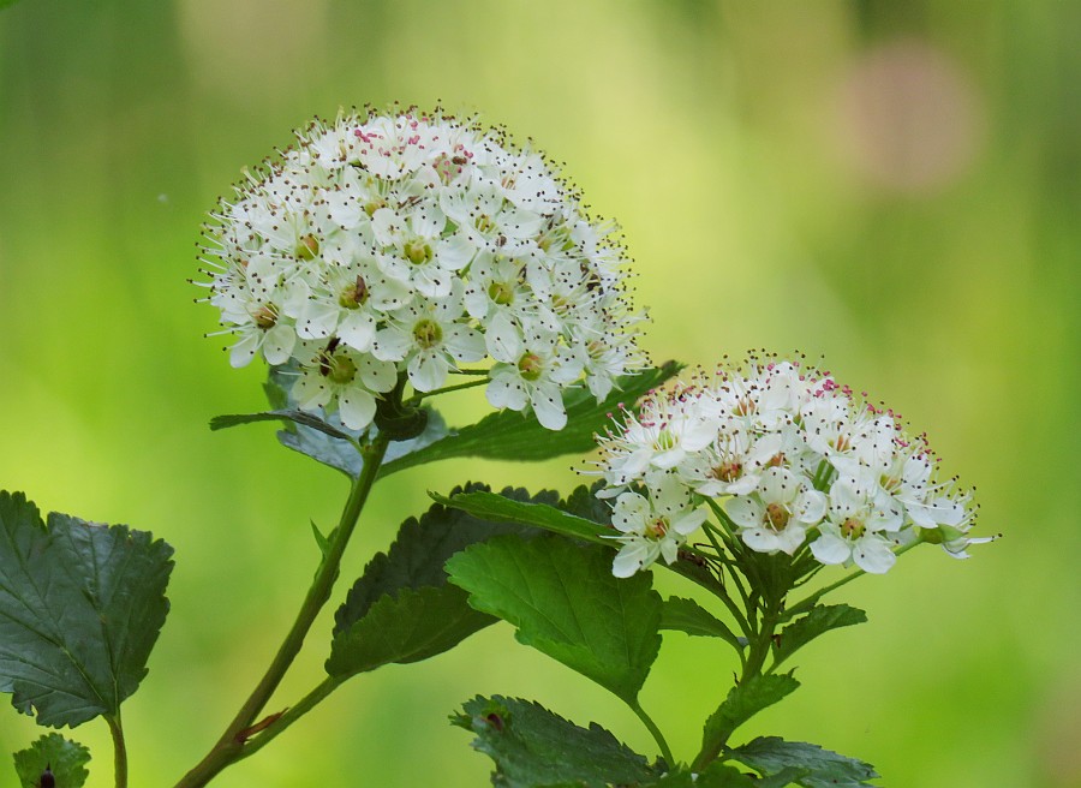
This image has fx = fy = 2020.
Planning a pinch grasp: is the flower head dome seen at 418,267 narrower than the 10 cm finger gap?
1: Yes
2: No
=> 1: Yes
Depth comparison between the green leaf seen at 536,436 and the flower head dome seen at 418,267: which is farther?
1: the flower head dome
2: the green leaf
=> 2: the green leaf
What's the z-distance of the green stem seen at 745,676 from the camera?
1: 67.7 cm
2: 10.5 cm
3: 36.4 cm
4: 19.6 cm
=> 4: 19.6 cm
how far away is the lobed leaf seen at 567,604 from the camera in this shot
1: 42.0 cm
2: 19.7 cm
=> 2: 19.7 cm
